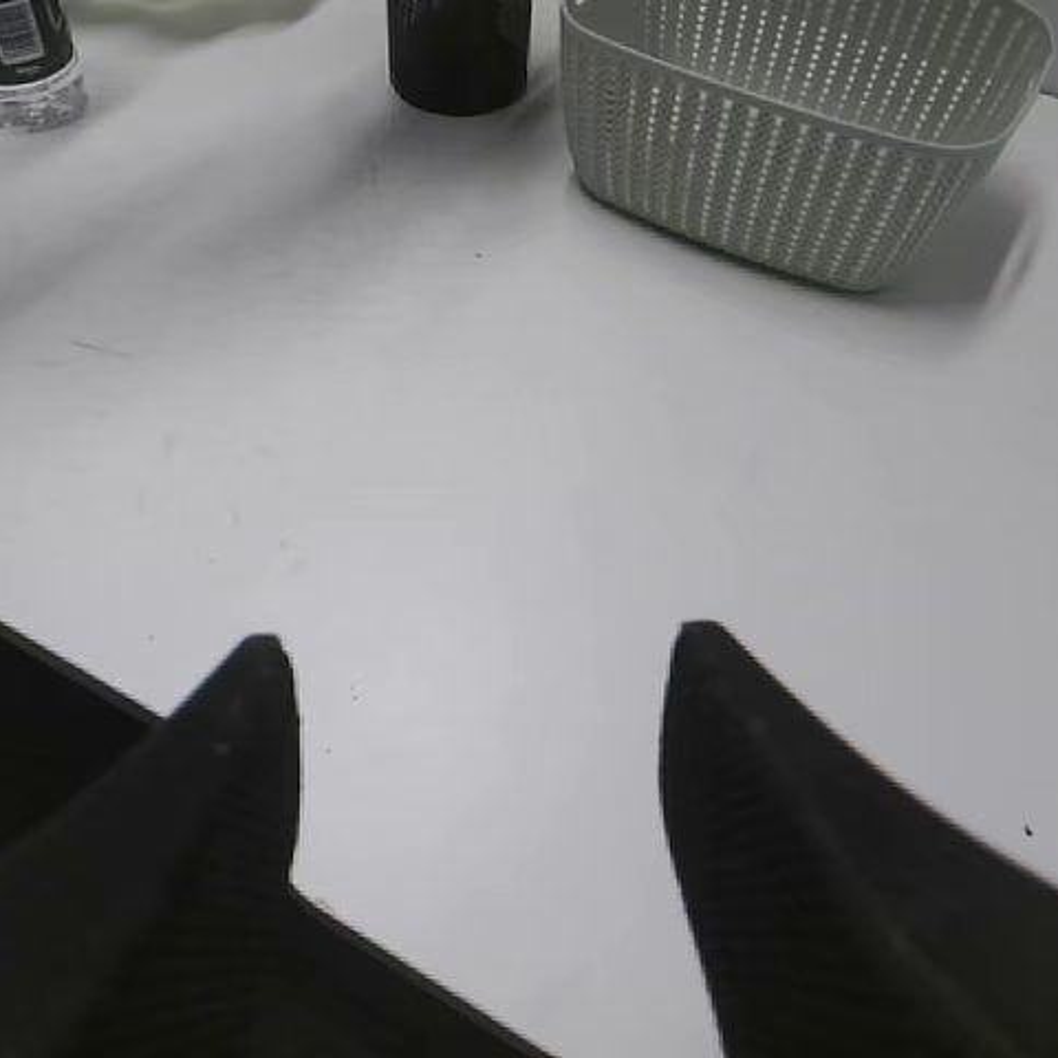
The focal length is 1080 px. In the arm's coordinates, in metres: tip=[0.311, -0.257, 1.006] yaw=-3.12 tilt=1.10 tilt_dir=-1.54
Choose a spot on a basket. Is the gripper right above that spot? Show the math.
Basket: pixel (790, 144)
Spot straight below the gripper: below the picture
Offset right in the picture ≈ 0.128 m
Offset up in the picture ≈ 0.330 m
Picture right, in the arm's axes = (cos(yaw), sin(yaw)) = (cos(-3.12), sin(-3.12)) = (-1.000, -0.022)
Picture up, in the arm's axes = (-sin(yaw), cos(yaw)) = (0.022, -1.000)
Move = offset right × picture right + offset up × picture up = 0.128 × (-1.000, -0.022) + 0.330 × (0.022, -1.000) = (-0.121, -0.333) m
New position = tip + move = (0.311, -0.257) + (-0.121, -0.333) = (0.190, -0.590) m
Distance to move = √((-0.121)² + (-0.333)²) = 0.354 m
Lined up (within 0.02 m)? 0.354 ≥ 0.02, so no
